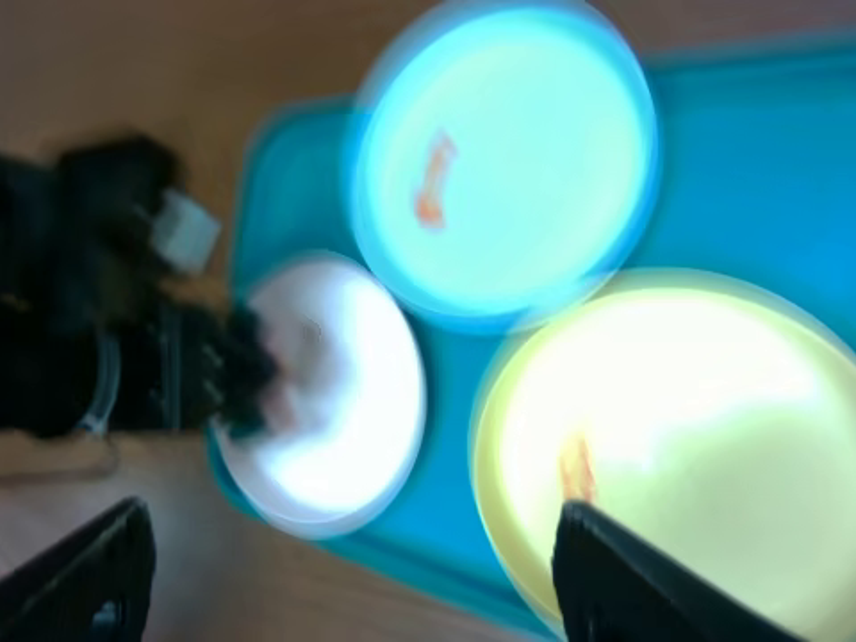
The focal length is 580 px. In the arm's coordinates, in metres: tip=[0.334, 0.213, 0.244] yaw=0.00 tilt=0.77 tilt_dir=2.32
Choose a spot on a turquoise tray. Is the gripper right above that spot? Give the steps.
Turquoise tray: at (790, 213)
Where the gripper would land: (615, 430)
Gap right in the picture ≈ 0.080 m
Gap up in the picture ≈ 0.104 m
Picture right, in the arm's axes = (cos(yaw), sin(yaw)) = (cos(0.00), sin(0.00)) = (1.000, 0.000)
Picture up, in the arm's axes = (-sin(yaw), cos(yaw)) = (0.000, 1.000)
Move = gap right × picture right + gap up × picture up = 0.080 × (1.000, 0.000) + 0.104 × (0.000, 1.000) = (0.080, 0.104) m
New position = tip + move = (0.334, 0.213) + (0.080, 0.104) = (0.414, 0.317) m
Distance to move = √(0.080² + 0.104²) = 0.131 m
Lined up (within 0.02 m)? 0.131 ≥ 0.02, so no
